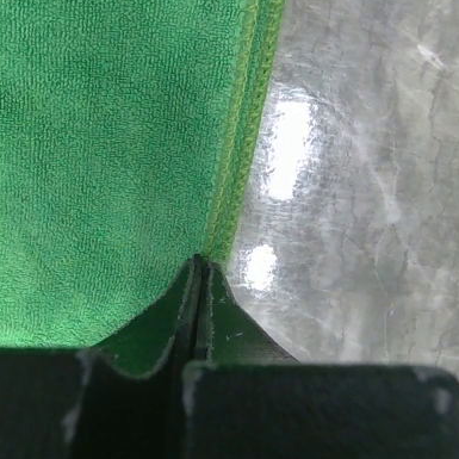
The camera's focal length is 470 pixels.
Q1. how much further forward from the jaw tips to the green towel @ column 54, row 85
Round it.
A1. About 0.03 m.

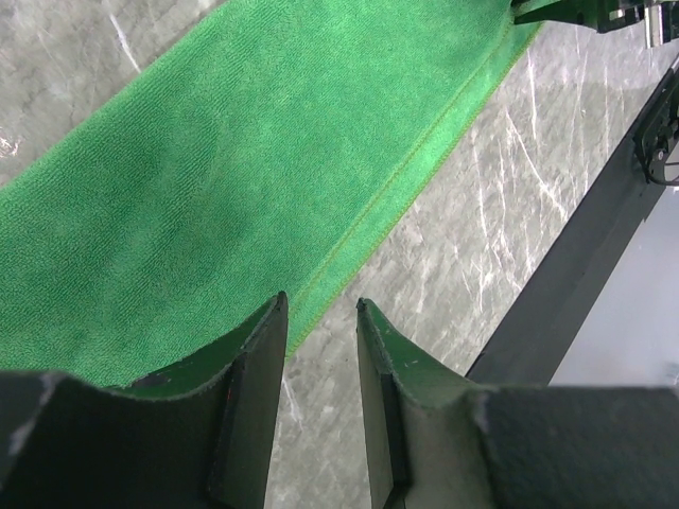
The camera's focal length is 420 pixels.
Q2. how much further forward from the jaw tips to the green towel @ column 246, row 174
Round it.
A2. About 0.08 m.

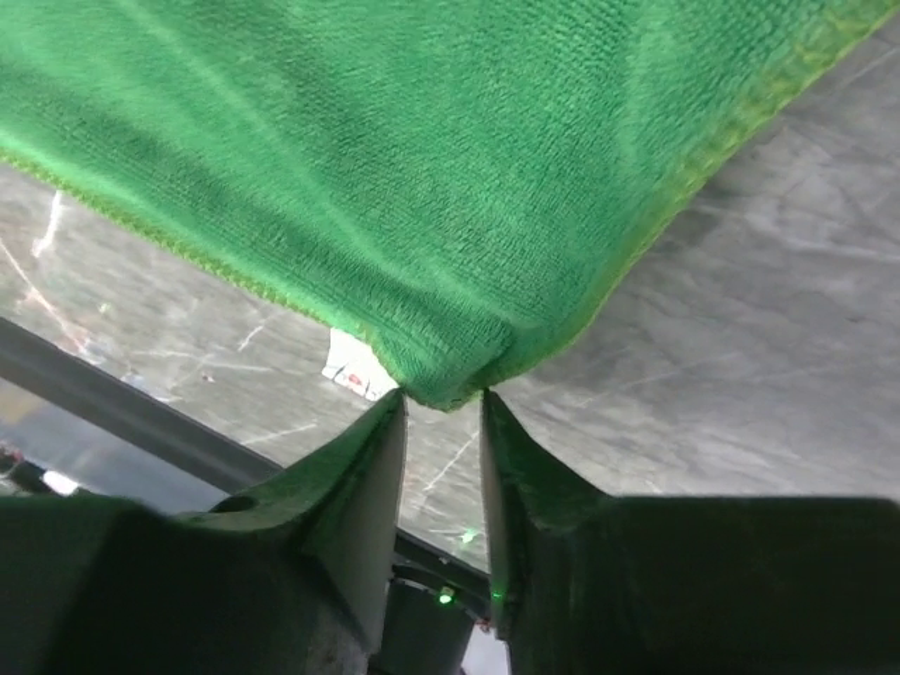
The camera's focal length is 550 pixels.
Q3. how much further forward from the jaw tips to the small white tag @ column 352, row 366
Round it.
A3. About 0.03 m.

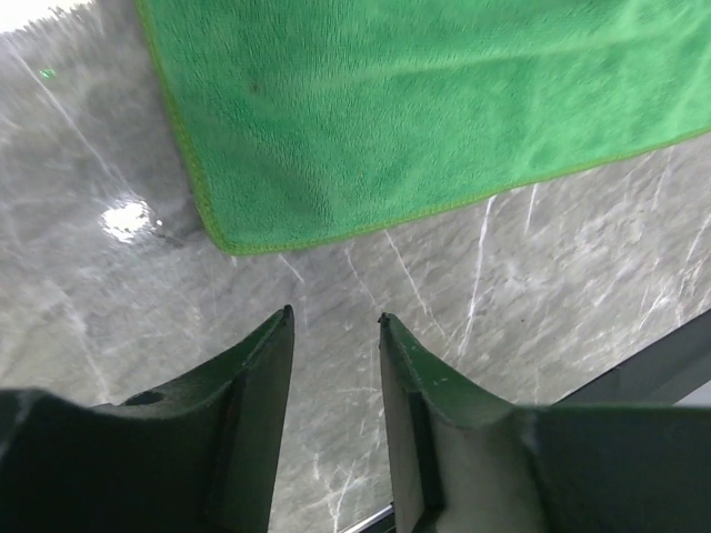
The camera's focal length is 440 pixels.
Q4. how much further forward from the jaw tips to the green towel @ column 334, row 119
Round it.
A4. About 0.07 m.

